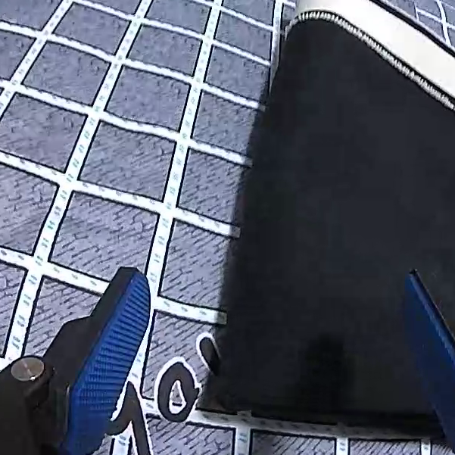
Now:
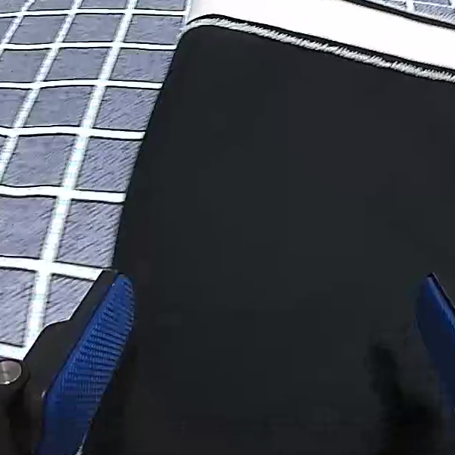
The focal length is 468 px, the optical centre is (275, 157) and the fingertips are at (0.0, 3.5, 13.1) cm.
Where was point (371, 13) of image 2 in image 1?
[446, 56]
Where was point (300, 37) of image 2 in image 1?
[395, 59]
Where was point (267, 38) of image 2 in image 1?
[373, 50]
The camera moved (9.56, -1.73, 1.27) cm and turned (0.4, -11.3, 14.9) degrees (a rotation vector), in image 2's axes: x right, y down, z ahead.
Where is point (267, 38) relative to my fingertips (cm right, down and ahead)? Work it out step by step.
Same point in image 1: (373, 50)
Lens distortion: small
Corrected for the turn = (373, 50) rotated by (-0.4, 11.3, -14.9) degrees = (440, 12)
Disparity in x = 440 − 267 = 173 px
Pixels from centre = 440 − 275 = 165 px
Depth = (focal length × move right − pixels from centre × move ahead) ÷ disparity = (468 × 9.56 − 165 × 1.27) ÷ 173 = (4474.08 − 209.55) ÷ 173 = 4264.53 ÷ 173 = 24.7 cm
Right of the camera = (x − centre x) × depth ÷ focal length = (267 − 275) × 24.7 ÷ 468 = -0.4 cm
Down from the camera = (y − centre y) × depth ÷ focal length = (38 − 157) × 24.7 ÷ 468 = -6.3 cm
From the fingertips = (right, down, depth) − fingertips = (-0.4, -6.3, 24.7) − (0.0, 3.5, 13.1) = (-0.4, -9.8, 11.6) cm
If I closed now, would that point be between the fingertips? no
